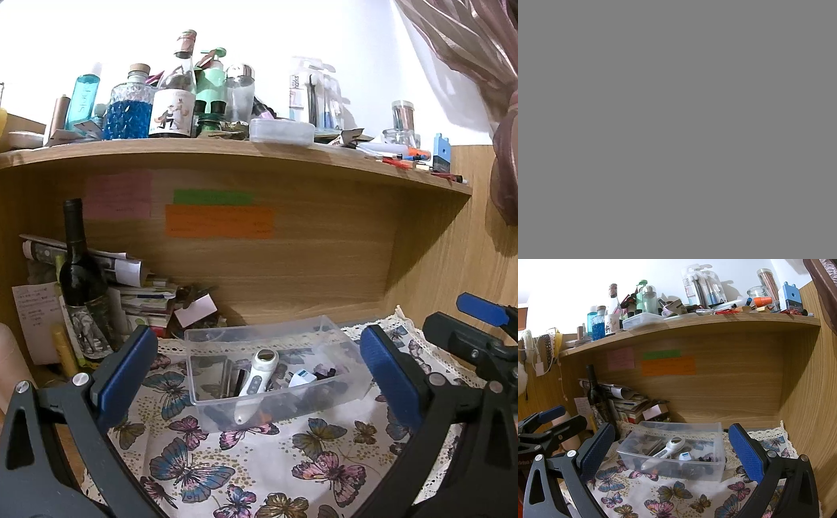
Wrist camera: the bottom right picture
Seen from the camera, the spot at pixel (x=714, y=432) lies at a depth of 41.1 cm.
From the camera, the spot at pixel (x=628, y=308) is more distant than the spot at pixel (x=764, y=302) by 21.2 cm.
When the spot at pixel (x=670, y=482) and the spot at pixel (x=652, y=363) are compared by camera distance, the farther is the spot at pixel (x=652, y=363).
